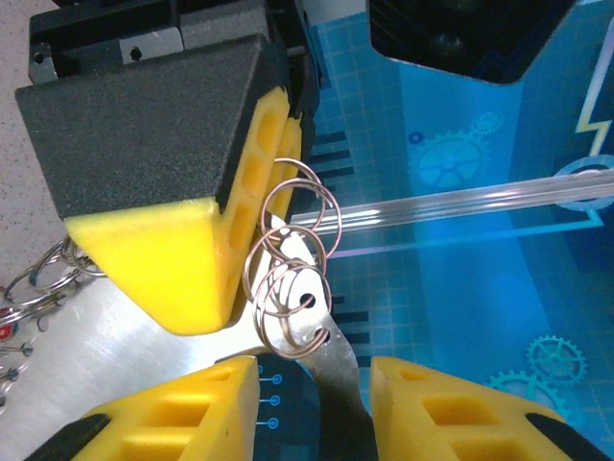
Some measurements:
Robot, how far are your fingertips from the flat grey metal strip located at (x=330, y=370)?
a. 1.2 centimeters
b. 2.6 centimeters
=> a
